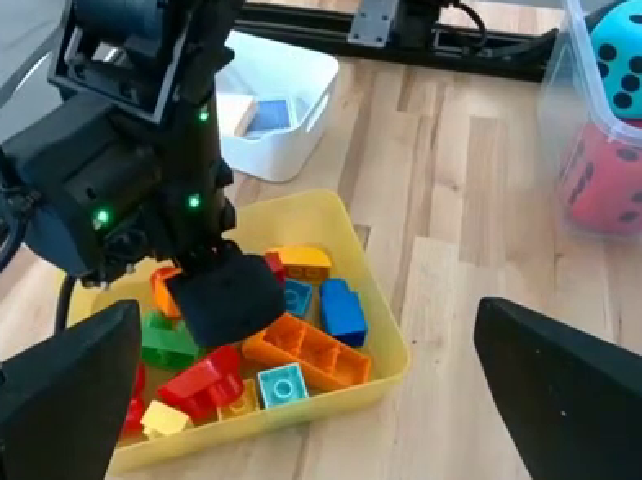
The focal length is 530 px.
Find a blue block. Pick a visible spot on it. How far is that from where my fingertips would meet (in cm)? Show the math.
Where the fingertips would meet: pixel (313, 319), depth ≈ 11.0 cm
Blue block: pixel (345, 325), depth ≈ 43.5 cm
Forward = object depth - fingertip depth = 43.5 - 11.0 = 32.5 cm
Right of the fingertips ≈ 5.7 cm
Down from the fingertips ≈ 6.2 cm
Total distance = sqrt(forward^2 + right^2 + down^2) = sqrt(32.5^2 + 5.7^2 + 6.2^2) = 33.6 cm
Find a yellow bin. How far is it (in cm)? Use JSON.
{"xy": [304, 219], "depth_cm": 50.2}
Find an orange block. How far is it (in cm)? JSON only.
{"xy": [289, 342], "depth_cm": 41.5}
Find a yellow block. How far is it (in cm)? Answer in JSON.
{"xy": [247, 404], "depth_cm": 40.5}
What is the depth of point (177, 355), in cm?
43.0
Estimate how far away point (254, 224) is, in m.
0.502
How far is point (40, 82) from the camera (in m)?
2.193
